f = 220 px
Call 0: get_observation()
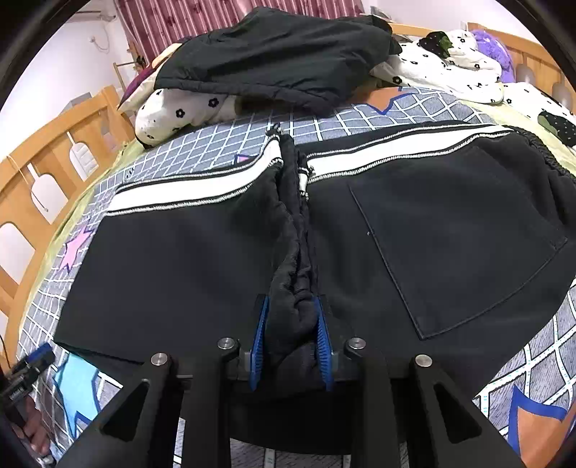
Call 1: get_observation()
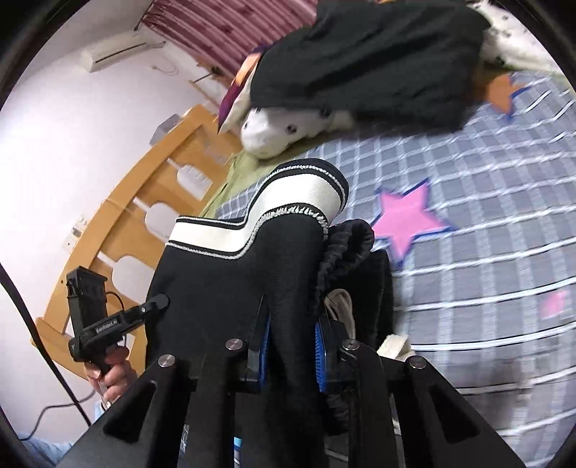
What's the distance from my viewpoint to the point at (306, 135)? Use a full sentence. The estimated depth of the point at (306, 135) from the camera is 50 cm.
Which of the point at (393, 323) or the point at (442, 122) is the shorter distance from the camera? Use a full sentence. In the depth comparison of the point at (393, 323) and the point at (442, 122), the closer one is the point at (393, 323).
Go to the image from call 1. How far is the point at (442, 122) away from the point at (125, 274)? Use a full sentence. Going straight from the point at (442, 122) to the point at (125, 274) covers 92 cm.
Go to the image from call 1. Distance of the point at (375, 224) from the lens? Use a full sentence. The distance from the camera to the point at (375, 224) is 26 cm.
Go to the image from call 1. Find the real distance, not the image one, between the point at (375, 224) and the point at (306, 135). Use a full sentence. The real-world distance between the point at (375, 224) and the point at (306, 135) is approximately 35 cm.
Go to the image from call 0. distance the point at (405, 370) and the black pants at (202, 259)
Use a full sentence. The actual distance between the point at (405, 370) and the black pants at (202, 259) is close to 15 cm.
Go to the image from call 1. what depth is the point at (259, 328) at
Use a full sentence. Relative to the camera, the point at (259, 328) sits at a depth of 9 cm.
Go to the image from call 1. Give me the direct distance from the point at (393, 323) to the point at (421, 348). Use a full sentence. The vector from the point at (393, 323) to the point at (421, 348) has a length of 4 cm.
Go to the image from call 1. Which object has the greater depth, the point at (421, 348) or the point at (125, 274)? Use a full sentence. Between the point at (421, 348) and the point at (125, 274), the one lying at greater depth is the point at (125, 274).
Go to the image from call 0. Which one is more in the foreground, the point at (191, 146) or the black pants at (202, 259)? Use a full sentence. When the point at (191, 146) and the black pants at (202, 259) are compared by distance to the camera, the closer is the black pants at (202, 259).
